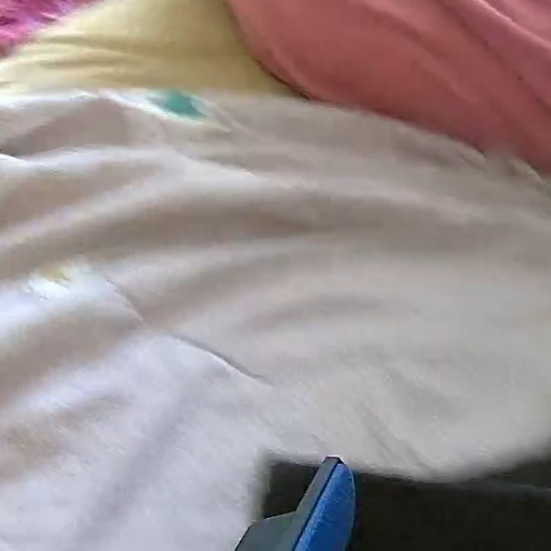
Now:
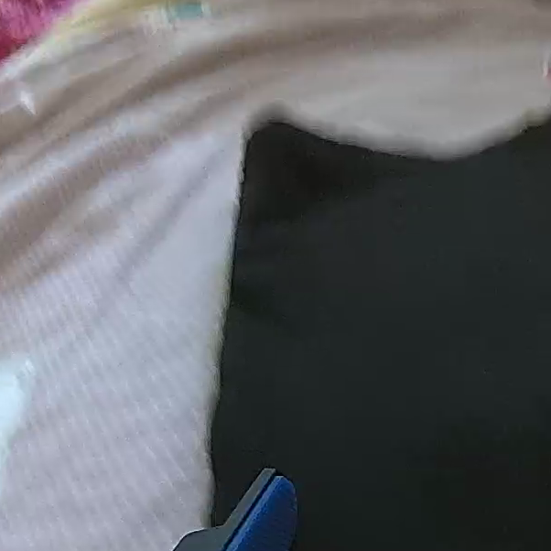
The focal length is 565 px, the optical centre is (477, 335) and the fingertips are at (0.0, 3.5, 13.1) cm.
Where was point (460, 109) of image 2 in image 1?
[479, 379]
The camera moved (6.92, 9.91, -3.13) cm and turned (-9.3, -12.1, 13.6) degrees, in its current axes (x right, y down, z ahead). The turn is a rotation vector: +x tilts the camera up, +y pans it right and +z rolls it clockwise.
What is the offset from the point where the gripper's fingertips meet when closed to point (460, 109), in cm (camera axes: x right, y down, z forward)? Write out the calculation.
In image 1: (479, 379)
Lens distortion: too large to triangulate
Depth ≈ 30.6 cm
Right of the camera ≈ -1.0 cm
Down from the camera ≈ -13.0 cm
Offset = (right, down, depth) - fingertips = (-1.0, -13.0, 30.6) - (0.0, 3.5, 13.1) = (-1.0, -16.5, 17.5) cm
Would the fingertips close on that exact spot? no
